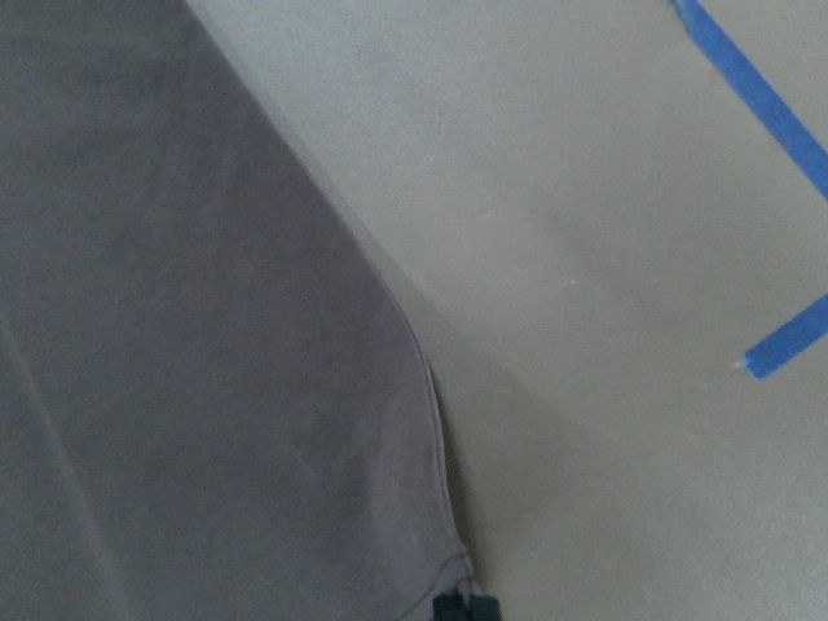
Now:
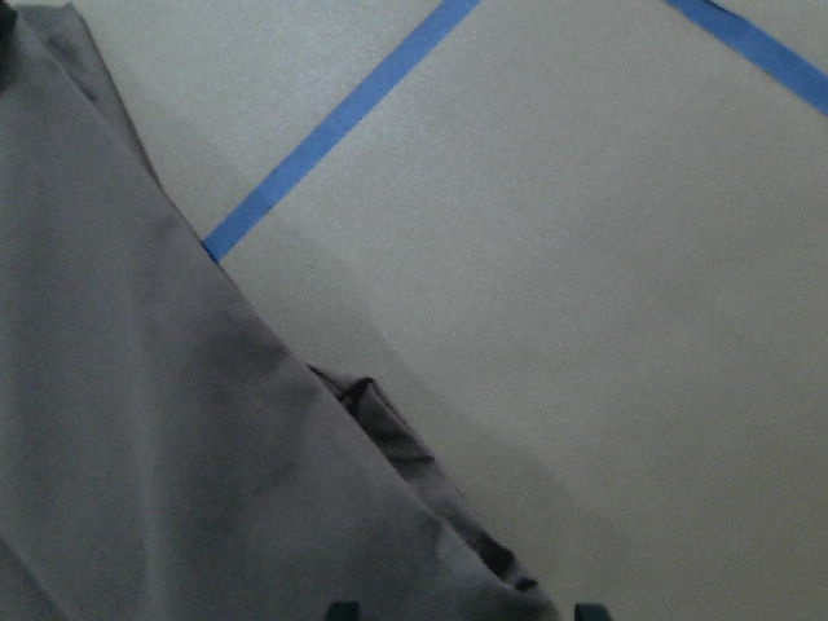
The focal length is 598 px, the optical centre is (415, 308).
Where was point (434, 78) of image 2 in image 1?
out of view
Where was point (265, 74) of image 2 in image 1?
out of view
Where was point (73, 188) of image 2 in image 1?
out of view
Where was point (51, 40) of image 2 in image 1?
out of view
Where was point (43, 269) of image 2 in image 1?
out of view
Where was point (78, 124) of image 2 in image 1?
out of view
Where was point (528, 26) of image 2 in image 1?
out of view
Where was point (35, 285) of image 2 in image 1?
out of view
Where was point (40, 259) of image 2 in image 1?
out of view
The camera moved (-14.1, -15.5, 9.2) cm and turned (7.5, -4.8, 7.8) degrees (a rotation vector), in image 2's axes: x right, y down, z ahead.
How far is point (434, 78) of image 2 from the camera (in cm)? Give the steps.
In image 1: out of view, so can't triangulate
Estimated depth ≈ 20.0 cm
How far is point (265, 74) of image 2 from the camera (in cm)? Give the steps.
In image 1: out of view, so can't triangulate
Estimated depth ≈ 21.5 cm
